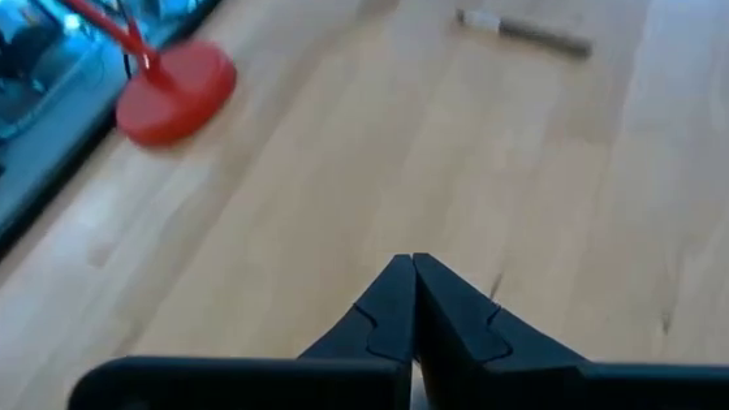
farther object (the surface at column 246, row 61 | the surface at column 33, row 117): surface at column 33, row 117
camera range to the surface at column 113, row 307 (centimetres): 35.9
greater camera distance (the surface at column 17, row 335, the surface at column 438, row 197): surface at column 17, row 335
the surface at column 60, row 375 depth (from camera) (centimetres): 33.9
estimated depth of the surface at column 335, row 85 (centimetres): 42.5
